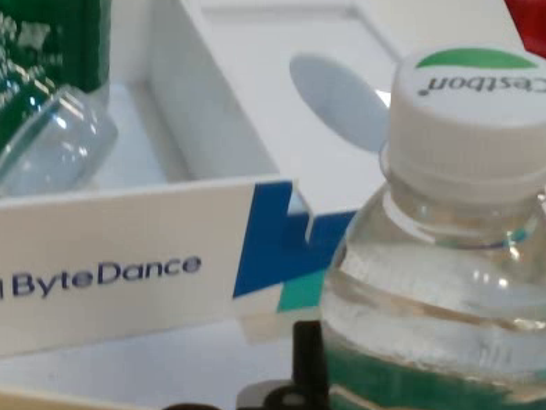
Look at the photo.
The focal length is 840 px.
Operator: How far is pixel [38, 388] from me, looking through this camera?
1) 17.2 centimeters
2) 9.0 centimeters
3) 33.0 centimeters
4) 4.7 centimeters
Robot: 3) 33.0 centimeters
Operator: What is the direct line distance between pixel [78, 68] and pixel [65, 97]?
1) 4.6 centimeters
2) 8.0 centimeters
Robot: 1) 4.6 centimeters
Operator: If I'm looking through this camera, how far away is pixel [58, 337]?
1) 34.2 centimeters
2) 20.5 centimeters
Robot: 1) 34.2 centimeters
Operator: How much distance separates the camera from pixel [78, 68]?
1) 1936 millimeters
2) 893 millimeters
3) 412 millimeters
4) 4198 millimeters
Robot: 3) 412 millimeters
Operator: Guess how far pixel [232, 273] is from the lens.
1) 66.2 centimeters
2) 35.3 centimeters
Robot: 2) 35.3 centimeters
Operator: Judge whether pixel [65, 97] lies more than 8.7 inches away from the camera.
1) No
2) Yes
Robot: 2) Yes
